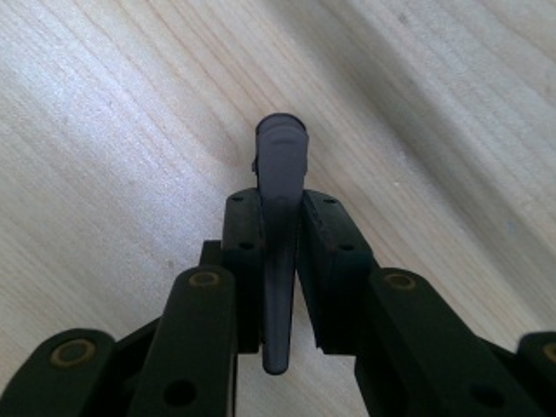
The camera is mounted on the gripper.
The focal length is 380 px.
Guess how far the spot at pixel [261, 105] is from the lens. Reply in plain English.
It's about 112 mm away.
Guess how far the spot at pixel [171, 131] is from the lens. Reply in plain English.
It's about 112 mm away.
Guess how far the spot at pixel [117, 282] is from the lens. Reply in plain English.
It's about 124 mm away.
Guess how far the spot at pixel [537, 299] is from the lens. Reply in plain English.
It's about 131 mm away.
Guess how far the spot at pixel [117, 94] is from the lens. Reply in plain English.
It's about 109 mm away.
